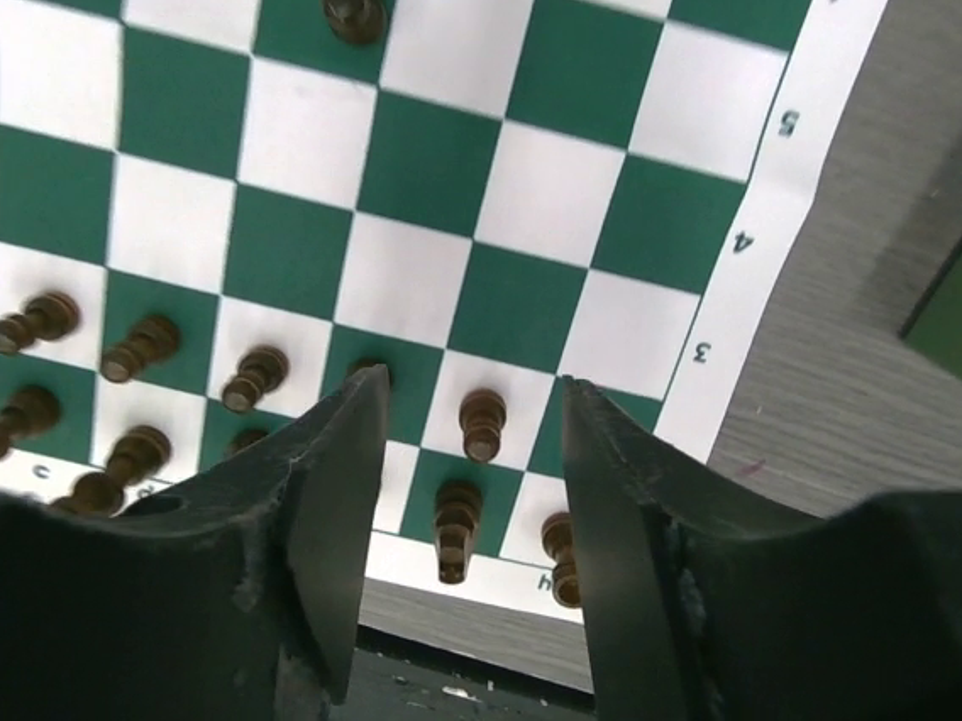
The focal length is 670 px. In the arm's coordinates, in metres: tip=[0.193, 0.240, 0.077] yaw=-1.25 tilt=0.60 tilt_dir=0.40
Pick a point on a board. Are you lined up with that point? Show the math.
Board: at (558, 178)
Going straight down, the gripper lands at: (485, 316)
Offset right in the image: about 0.021 m
Offset up in the image: about 0.044 m
Image right, in the arm's axes = (cos(yaw), sin(yaw)) = (cos(-1.25), sin(-1.25)) = (0.315, -0.949)
Image up, in the arm's axes = (-sin(yaw), cos(yaw)) = (0.949, 0.315)
Move = offset right * image right + offset up * image up = 0.021 * (0.315, -0.949) + 0.044 * (0.949, 0.315) = (0.048, -0.006) m
Goal = tip + move = (0.193, 0.240) + (0.048, -0.006) = (0.241, 0.234) m
Length of the move = sqrt(0.048^2 + (-0.006)^2) = 0.048 m
Lined up (within 0.02 m)? 0.048 >= 0.02, so no
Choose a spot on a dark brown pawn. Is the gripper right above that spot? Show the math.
Dark brown pawn: at (49, 315)
Going straight down, the gripper lands at: (485, 316)
Offset right in the image: about -0.134 m
Offset up in the image: about 0.001 m
Image right, in the arm's axes = (cos(yaw), sin(yaw)) = (cos(-1.25), sin(-1.25)) = (0.315, -0.949)
Image up, in the arm's axes = (-sin(yaw), cos(yaw)) = (0.949, 0.315)
Move = offset right * image right + offset up * image up = -0.134 * (0.315, -0.949) + 0.001 * (0.949, 0.315) = (-0.041, 0.127) m
Goal = tip + move = (0.193, 0.240) + (-0.041, 0.127) = (0.152, 0.367) m
Length of the move = sqrt((-0.041)^2 + 0.127^2) = 0.133 m
Lined up (within 0.02 m)? 0.133 >= 0.02, so no
